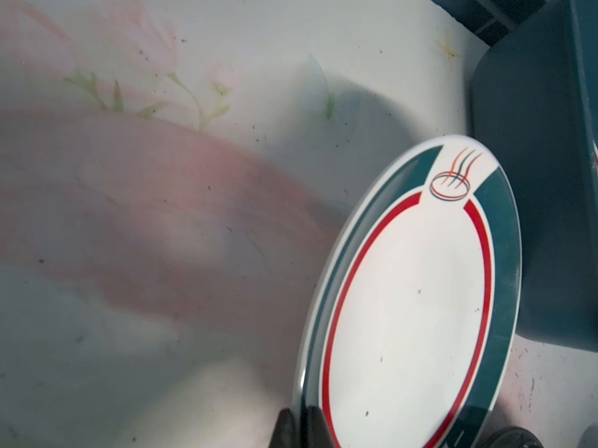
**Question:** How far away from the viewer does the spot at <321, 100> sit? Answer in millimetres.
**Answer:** 168

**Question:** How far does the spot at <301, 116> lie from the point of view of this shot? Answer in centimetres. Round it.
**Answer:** 16

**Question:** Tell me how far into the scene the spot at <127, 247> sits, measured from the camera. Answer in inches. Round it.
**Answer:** 4

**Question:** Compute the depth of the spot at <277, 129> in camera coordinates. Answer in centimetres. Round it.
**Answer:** 15

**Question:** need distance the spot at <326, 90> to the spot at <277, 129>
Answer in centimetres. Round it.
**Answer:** 4

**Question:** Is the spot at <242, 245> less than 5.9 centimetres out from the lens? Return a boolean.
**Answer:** false

